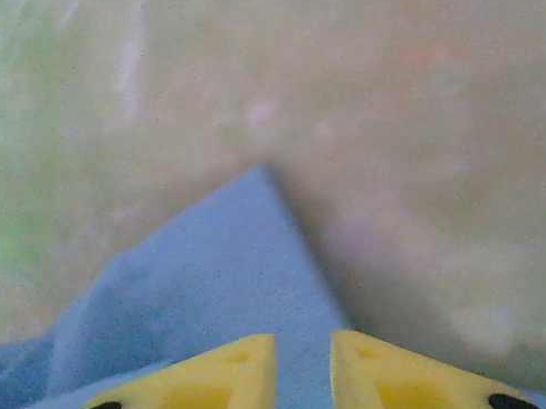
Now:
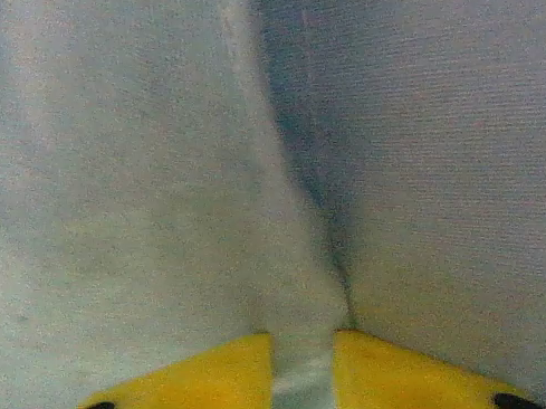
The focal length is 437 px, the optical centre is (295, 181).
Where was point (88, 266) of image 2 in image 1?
out of view
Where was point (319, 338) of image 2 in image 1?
moved
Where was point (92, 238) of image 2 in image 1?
out of view
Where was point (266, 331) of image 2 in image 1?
moved
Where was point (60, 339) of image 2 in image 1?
out of view
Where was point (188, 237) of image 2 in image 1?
out of view
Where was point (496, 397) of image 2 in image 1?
on the gripper
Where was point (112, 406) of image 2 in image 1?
on the gripper
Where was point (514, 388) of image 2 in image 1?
on the gripper
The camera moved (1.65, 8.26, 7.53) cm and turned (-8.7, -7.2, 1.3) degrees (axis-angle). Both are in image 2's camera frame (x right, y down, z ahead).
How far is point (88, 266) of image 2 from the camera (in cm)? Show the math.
Same point in image 1: out of view, so can't triangulate
Estimated depth ≈ 9.9 cm
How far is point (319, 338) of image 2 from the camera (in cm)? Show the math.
Same point in image 1: it moved, so can't triangulate
Estimated depth ≈ 8.8 cm
